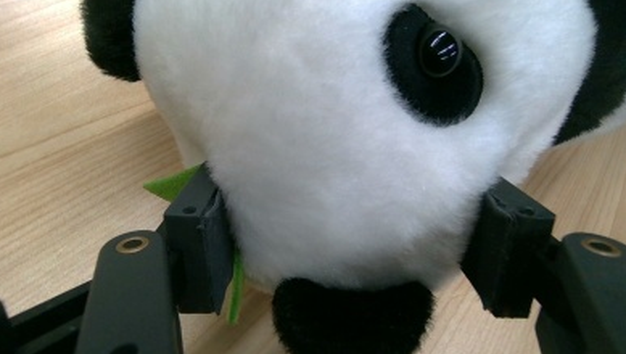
Has point (467, 12) got more than 4 centimetres of space between it and the camera? (yes/no)
Yes.
What's the 3D distance point (481, 288) to point (113, 84), in centimeters?
16.0 centimetres
What's the camera's distance to point (226, 197), in centimeters?
The depth is 8.6 centimetres.
Looking at this photo, what's the depth of point (177, 295), in centimeters?
Approximately 7.2 centimetres.
Find the distance between point (113, 84) and the camera. [centimeters]
Close to 15.1 centimetres.
How far apart are point (224, 329) and point (177, 295) in real space, point to point, in centimeters?
It's about 5.7 centimetres.
